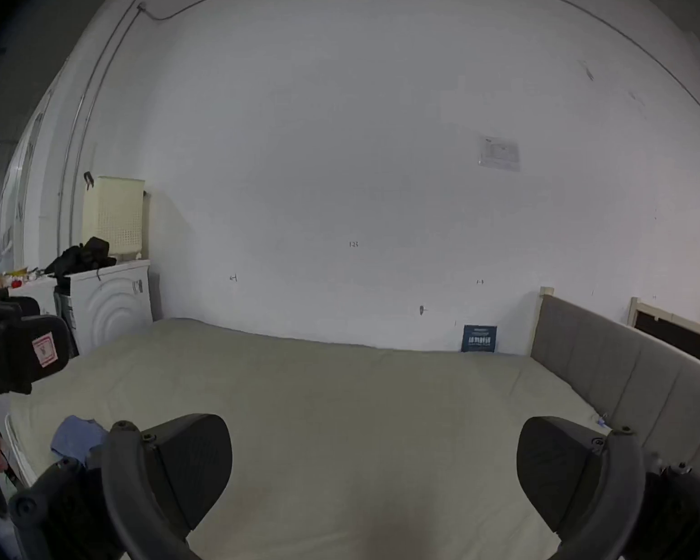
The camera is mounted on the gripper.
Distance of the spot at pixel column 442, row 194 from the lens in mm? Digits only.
1083
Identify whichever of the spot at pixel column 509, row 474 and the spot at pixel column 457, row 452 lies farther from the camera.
spot at pixel column 457, row 452
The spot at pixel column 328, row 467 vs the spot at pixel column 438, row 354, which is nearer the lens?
spot at pixel column 328, row 467
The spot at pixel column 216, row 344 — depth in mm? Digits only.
1047
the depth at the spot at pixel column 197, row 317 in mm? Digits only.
1367
